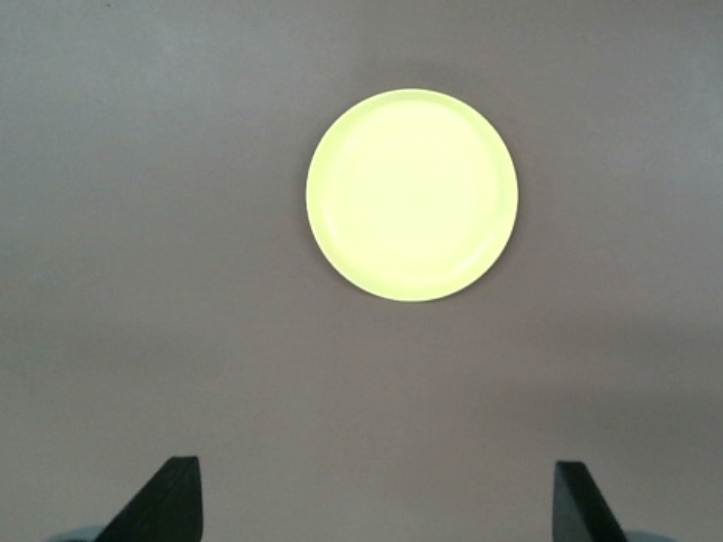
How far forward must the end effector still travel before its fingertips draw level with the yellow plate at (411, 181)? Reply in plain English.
The forward distance from the fingertips along the tool axis to the yellow plate at (411, 181) is 0.382 m.
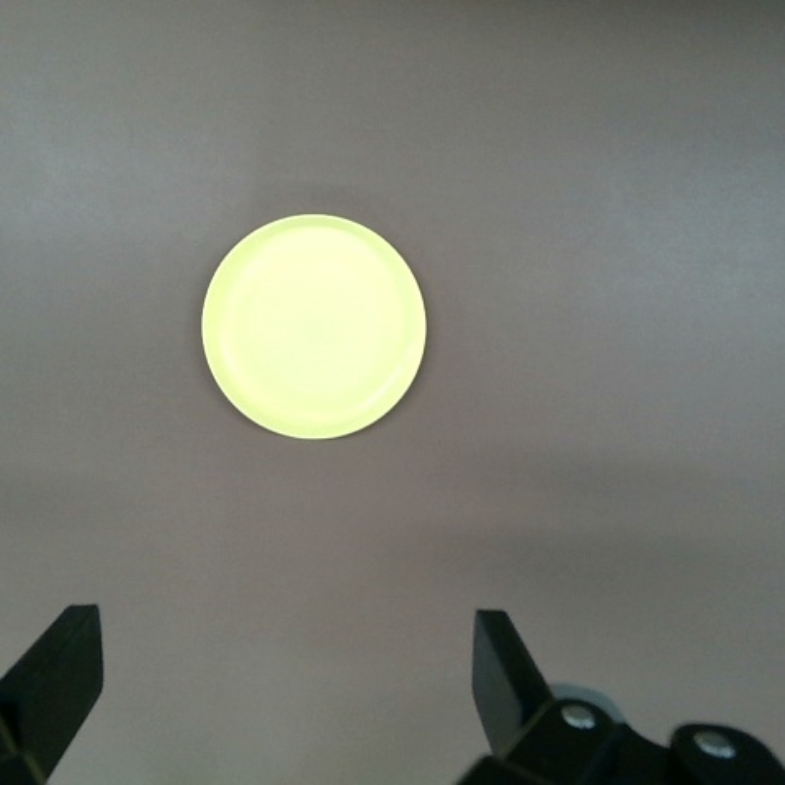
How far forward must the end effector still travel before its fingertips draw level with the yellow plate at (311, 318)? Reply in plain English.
The forward distance from the fingertips along the tool axis to the yellow plate at (311, 318) is 0.382 m.
